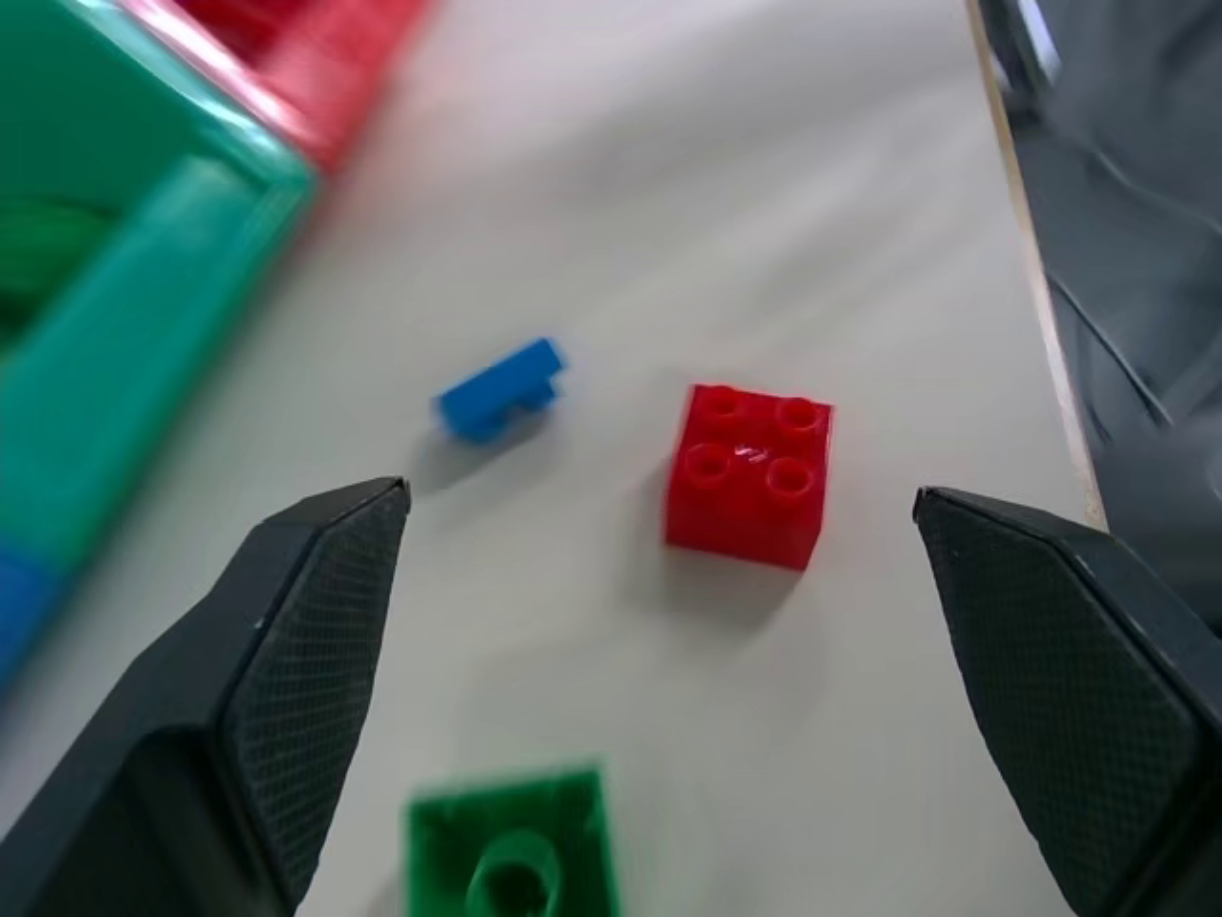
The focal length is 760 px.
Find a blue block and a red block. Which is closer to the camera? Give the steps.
Blue block: at (501, 388), depth ≈ 18.1 cm
Red block: at (749, 476), depth ≈ 15.6 cm
Compare the depths: 15.6 < 18.1
Closer to the camera: red block
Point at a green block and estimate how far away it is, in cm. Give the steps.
Position in the image: (512, 860)
Endpoints: (409, 843), (610, 843)
Apparent size = 610 - 409 = 201 px
Physical size ≈ 3.1 cm
Depth = focal length · physical size / apparent size = 760 · 3.1 / 201 = 11.7 cm
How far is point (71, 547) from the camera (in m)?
0.154
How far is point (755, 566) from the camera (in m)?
0.163
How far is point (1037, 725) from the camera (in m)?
0.075
